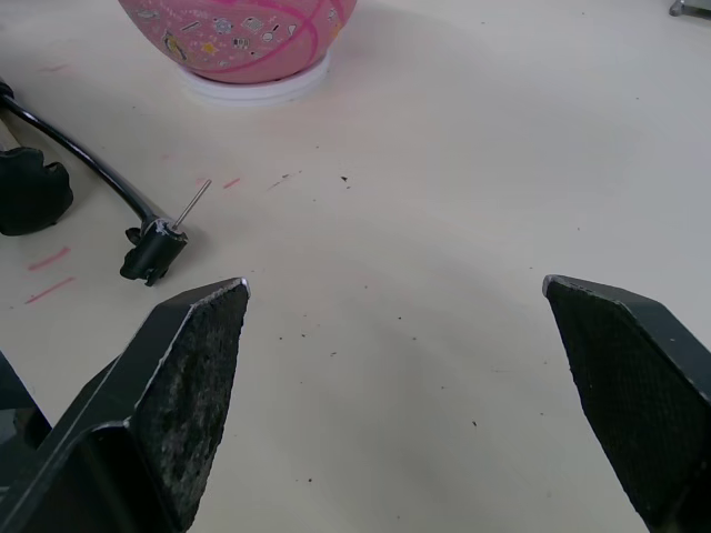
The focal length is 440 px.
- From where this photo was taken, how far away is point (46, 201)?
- Roughly 226 millimeters
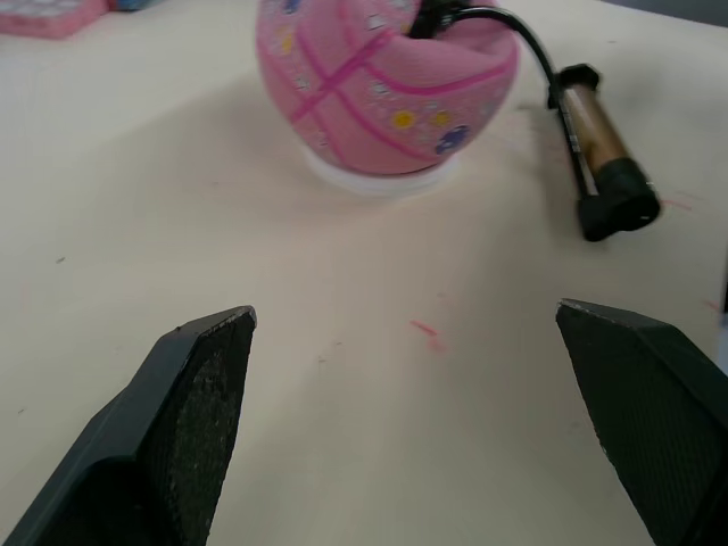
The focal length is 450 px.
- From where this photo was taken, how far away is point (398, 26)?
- Roughly 225 millimeters
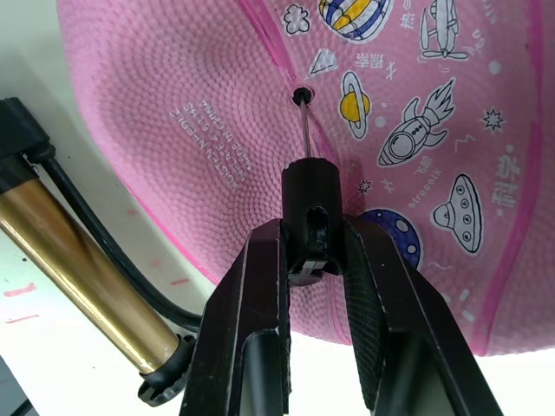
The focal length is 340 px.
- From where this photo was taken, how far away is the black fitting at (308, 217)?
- Roughly 91 millimeters
